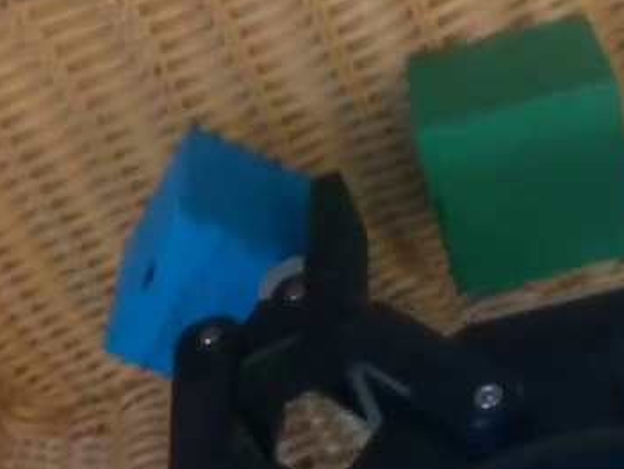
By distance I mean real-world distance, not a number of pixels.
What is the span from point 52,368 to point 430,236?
133mm

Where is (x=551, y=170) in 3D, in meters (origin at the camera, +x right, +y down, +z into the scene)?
(0.058, -0.016, 0.260)

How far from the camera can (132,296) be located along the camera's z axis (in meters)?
0.285

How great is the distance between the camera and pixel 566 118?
0.254 meters

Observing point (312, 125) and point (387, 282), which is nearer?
point (312, 125)

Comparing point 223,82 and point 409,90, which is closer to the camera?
point 409,90

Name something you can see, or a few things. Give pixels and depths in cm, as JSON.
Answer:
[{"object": "blue block", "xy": [200, 250], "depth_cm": 27.5}, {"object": "green block", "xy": [525, 152], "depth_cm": 25.8}]

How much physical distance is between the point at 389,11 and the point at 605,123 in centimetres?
7.5

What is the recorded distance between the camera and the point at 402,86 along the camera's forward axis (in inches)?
12.19

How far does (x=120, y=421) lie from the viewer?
1.193ft

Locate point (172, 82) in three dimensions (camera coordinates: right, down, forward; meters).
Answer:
(-0.039, -0.042, 0.312)

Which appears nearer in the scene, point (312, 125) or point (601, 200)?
point (601, 200)

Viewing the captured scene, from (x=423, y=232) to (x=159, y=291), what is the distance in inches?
3.55

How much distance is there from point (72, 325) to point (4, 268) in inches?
1.09

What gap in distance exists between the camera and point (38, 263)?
0.342 metres

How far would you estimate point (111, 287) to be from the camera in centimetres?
34.5

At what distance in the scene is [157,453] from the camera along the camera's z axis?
34.6 cm

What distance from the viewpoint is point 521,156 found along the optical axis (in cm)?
25.9
